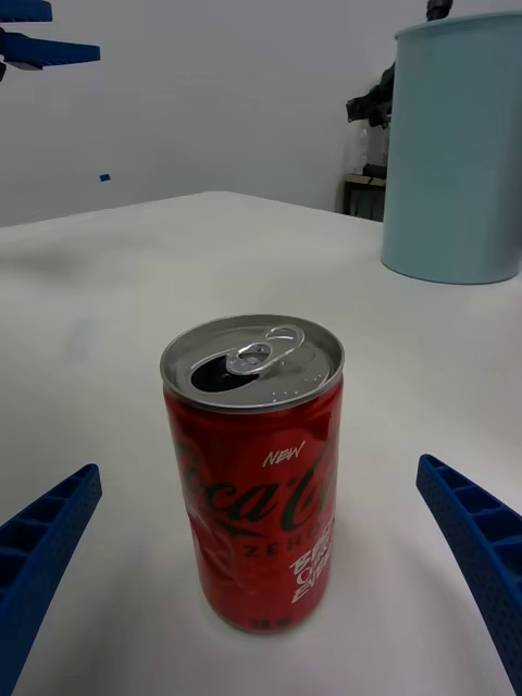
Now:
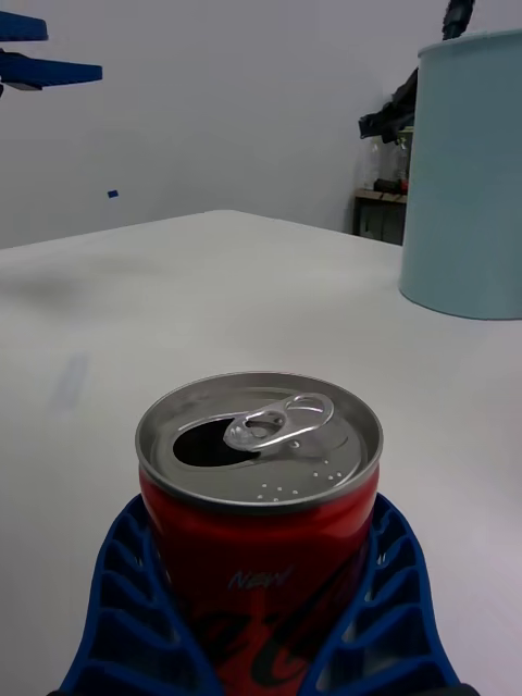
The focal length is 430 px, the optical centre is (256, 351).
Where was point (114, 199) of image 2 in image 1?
[106, 182]
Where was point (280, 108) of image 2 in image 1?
[269, 91]
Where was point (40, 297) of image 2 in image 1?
[42, 269]
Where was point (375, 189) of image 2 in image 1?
[364, 174]
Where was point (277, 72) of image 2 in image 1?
[267, 55]
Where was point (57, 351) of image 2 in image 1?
[62, 314]
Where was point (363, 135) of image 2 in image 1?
[351, 118]
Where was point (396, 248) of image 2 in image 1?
[378, 224]
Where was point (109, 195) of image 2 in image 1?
[101, 178]
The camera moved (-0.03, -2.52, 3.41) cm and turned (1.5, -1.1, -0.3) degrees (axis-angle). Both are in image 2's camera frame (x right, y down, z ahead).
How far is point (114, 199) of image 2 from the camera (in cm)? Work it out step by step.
Match in image 1: (106, 182)
Lens distortion: small
Without the rotation = (106, 182) rotated by (-1.5, 1.1, 0.3) degrees = (117, 195)
Shift in y = 195 - 199 = -4 px, too small to triangulate
Depth by eye: about 128.5 cm
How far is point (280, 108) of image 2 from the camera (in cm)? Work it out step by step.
Match in image 1: (269, 91)
Lens distortion: small
Without the rotation = (269, 91) rotated by (-1.5, 1.1, 0.3) degrees = (278, 106)
Shift in x = 278 - 280 = -2 px, too small to triangulate
Depth by eye: about 150.5 cm
